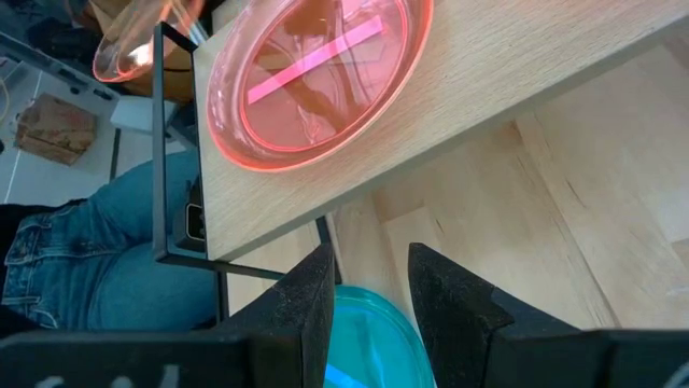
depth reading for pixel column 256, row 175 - 216 millimeters.
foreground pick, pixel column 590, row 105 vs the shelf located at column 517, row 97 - The shelf located at column 517, row 97.
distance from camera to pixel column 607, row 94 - 264 millimeters.
